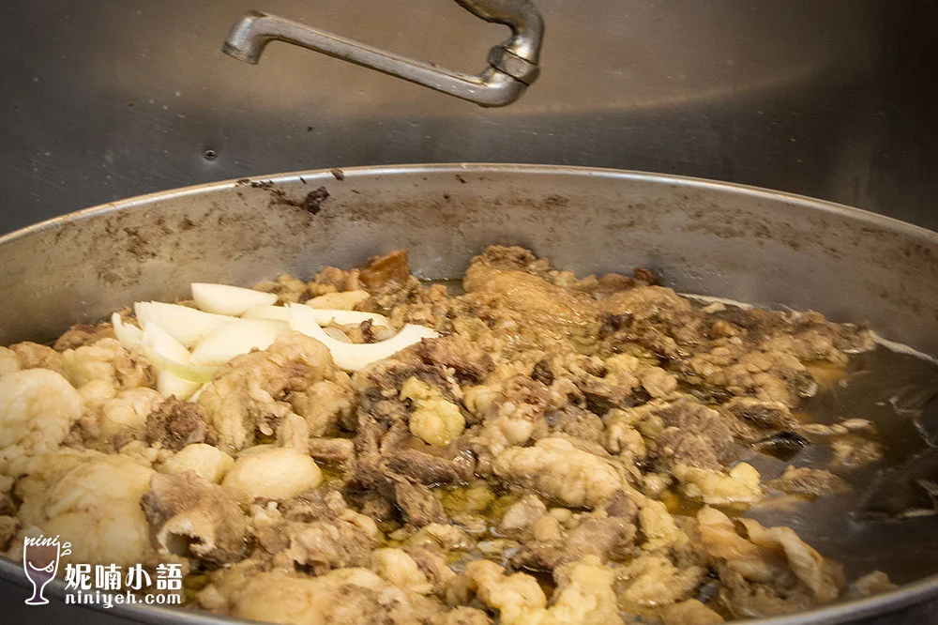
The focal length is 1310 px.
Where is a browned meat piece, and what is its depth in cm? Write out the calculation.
Location: (276, 390)
Endpoints: (206, 413), (341, 372)
Size in the image = sqrt((341 - 206)^2 + (413 - 372)^2) = 141 px
Actual size: about 7.6 cm
Depth = focal length * actual size / size in the image = 1310 * 7.6 / 141 = 70.6 cm
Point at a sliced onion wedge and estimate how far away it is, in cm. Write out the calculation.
Location: (355, 351)
Endpoints: (290, 325), (436, 336)
Size in the image = sqrt((436 - 290)^2 + (336 - 325)^2) = 146 px
Actual size: about 8.5 cm
Depth = focal length * actual size / size in the image = 1310 * 8.5 / 146 = 76.3 cm
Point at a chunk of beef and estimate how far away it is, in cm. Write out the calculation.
Location: (316, 534)
Endpoints: (254, 534), (376, 535)
Size in the image = sqrt((376 - 254)^2 + (535 - 534)^2) = 122 px
Actual size: about 5.6 cm
Depth = focal length * actual size / size in the image = 1310 * 5.6 / 122 = 60.1 cm
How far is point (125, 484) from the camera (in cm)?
61.5
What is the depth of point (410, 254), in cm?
87.8
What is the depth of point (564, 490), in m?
0.650
